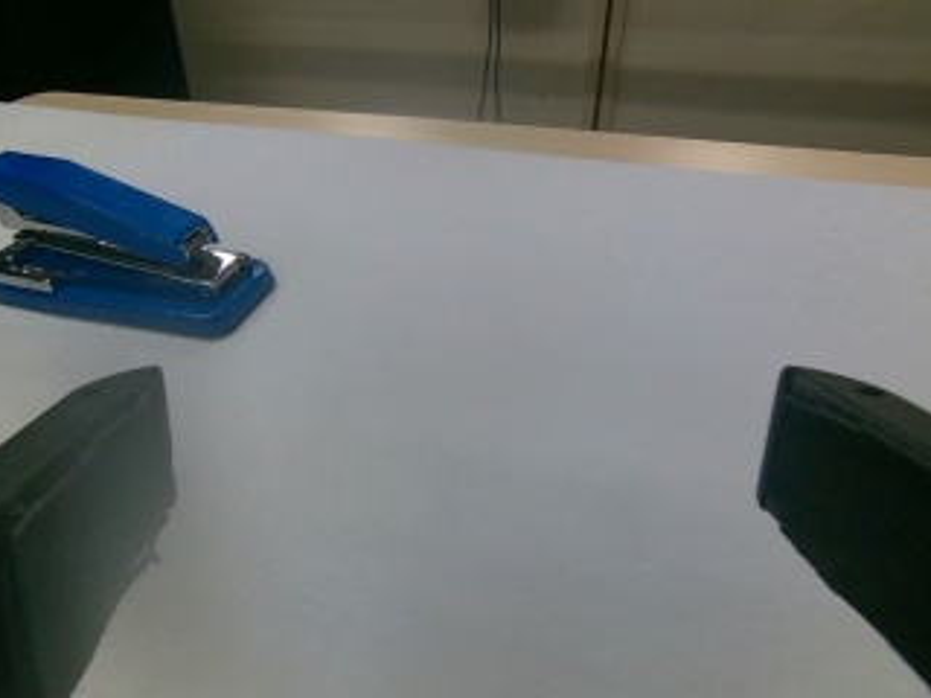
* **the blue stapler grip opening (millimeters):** 58
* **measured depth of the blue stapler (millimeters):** 271
